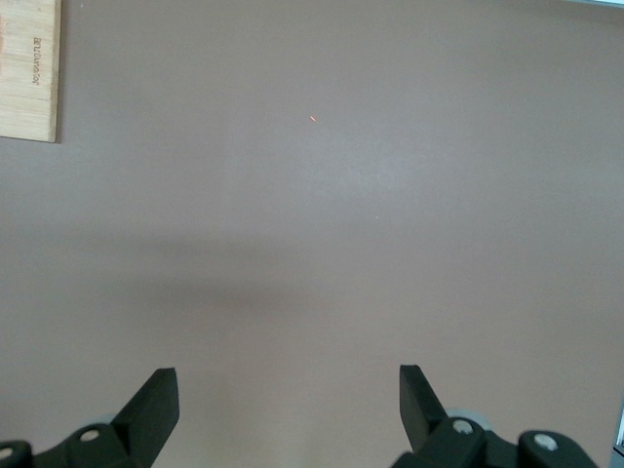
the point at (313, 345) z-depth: 66.2 centimeters
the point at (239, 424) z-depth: 67.5 centimeters
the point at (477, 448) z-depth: 9.6 centimeters
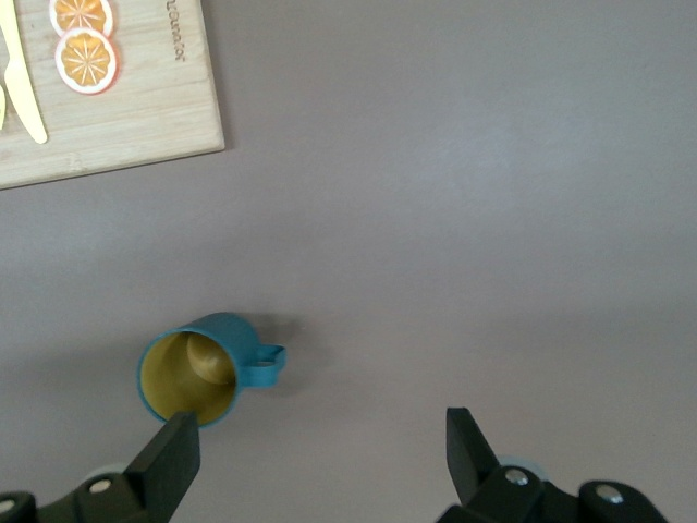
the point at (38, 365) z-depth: 43.0 centimeters
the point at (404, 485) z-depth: 43.2 centimeters
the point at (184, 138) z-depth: 39.9 centimeters
